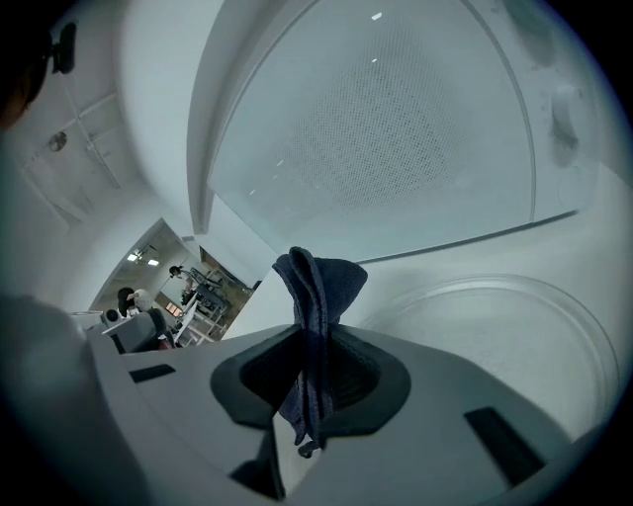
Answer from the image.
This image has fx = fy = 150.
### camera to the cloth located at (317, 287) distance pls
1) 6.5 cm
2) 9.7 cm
2

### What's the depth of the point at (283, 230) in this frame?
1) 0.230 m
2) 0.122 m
1

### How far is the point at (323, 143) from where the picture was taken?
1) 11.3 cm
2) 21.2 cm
1

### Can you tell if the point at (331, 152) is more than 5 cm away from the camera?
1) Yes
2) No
1

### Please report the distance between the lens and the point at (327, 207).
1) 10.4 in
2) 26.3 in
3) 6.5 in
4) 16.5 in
3

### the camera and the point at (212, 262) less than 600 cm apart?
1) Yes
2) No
1

